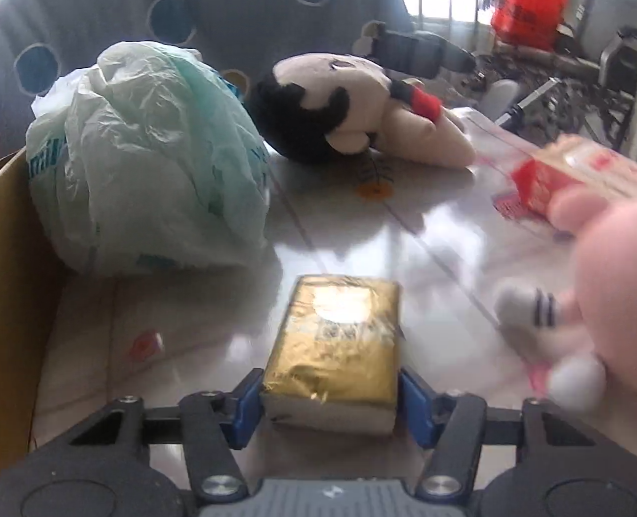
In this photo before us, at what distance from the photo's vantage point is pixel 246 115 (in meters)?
0.226

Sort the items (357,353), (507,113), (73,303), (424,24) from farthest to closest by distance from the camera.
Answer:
(424,24)
(507,113)
(73,303)
(357,353)

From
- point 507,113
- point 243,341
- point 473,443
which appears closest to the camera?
point 473,443

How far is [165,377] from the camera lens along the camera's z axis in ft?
0.576

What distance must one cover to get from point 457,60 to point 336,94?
0.918 m

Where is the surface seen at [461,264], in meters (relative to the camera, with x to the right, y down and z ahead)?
(0.088, 0.003, 0.219)

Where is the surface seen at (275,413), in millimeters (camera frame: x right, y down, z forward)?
(-16, 55, 125)

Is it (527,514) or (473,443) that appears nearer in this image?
(527,514)

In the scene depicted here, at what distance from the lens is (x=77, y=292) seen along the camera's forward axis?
0.246 m

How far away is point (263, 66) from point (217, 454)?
143.5 cm

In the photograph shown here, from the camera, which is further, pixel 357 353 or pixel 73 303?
pixel 73 303

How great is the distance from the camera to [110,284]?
0.244 metres

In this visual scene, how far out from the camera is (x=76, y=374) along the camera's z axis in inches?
7.33

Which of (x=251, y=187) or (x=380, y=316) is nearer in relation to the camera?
(x=380, y=316)

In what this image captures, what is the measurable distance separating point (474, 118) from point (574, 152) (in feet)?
0.730

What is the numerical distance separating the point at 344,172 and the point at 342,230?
90 mm

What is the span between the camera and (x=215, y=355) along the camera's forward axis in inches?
7.18

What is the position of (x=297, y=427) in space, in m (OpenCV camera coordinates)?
(-0.009, 0.071, 0.146)

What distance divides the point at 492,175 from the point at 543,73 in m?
0.972

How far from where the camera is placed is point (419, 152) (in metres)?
0.315

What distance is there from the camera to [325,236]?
0.255 meters

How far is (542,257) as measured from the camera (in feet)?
0.719

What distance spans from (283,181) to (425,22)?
4.980ft
